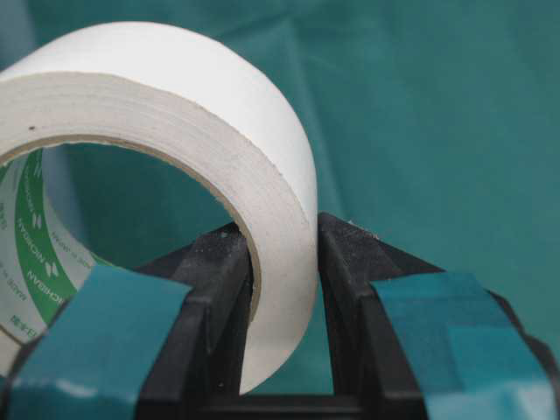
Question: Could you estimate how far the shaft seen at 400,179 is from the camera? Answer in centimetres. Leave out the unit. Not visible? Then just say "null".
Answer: null

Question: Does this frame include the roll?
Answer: Yes

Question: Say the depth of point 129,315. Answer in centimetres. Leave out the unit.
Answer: 8.3

